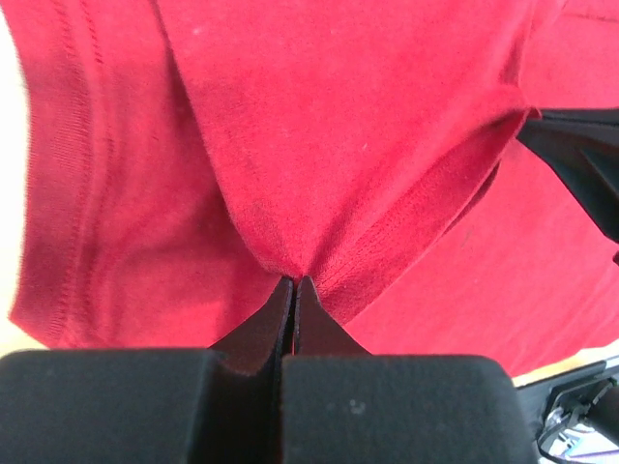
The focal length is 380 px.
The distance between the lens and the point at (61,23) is 124 millimeters.
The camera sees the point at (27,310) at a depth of 148 millimeters.
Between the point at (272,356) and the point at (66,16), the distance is 131 millimeters.
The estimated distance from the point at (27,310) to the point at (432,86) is 202 millimeters.
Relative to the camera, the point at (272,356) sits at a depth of 74 millimeters.
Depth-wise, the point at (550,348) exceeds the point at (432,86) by 184 millimeters.
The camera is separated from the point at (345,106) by 169 millimeters.
